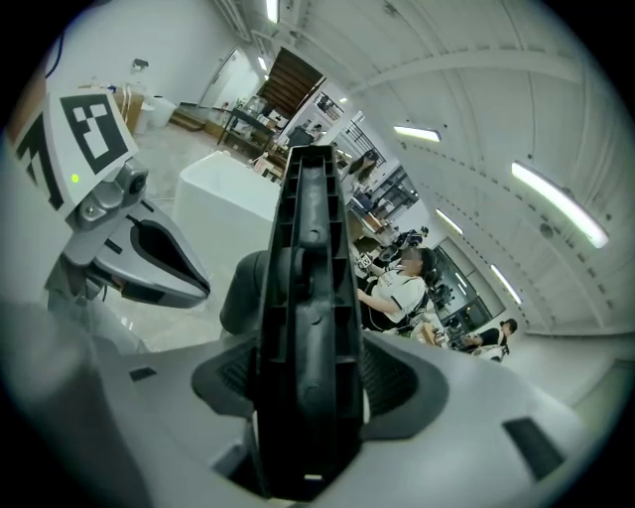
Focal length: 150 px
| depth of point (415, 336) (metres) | 2.80 |
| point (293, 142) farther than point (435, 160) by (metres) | 0.79 |
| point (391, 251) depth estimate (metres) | 2.87 |
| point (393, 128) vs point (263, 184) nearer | point (263, 184) |
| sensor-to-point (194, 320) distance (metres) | 0.71 |
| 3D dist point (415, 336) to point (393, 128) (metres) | 5.06 |
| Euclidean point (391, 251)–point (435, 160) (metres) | 2.48 |
